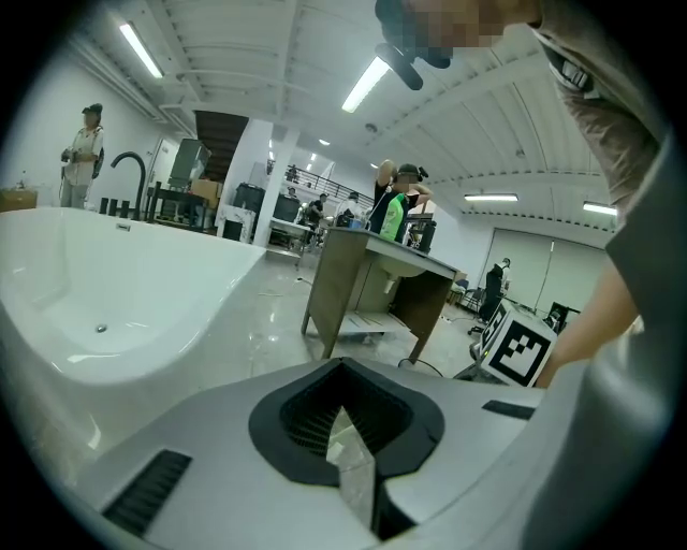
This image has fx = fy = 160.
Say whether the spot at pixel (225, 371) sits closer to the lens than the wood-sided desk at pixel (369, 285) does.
yep
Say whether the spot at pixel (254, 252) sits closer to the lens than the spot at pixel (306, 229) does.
yep
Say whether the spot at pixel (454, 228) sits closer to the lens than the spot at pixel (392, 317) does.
nope
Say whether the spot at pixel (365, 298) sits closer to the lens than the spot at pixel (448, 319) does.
yep
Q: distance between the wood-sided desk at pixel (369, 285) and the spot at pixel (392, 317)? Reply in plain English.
The direct distance between the wood-sided desk at pixel (369, 285) and the spot at pixel (392, 317) works out to 1.2 feet.
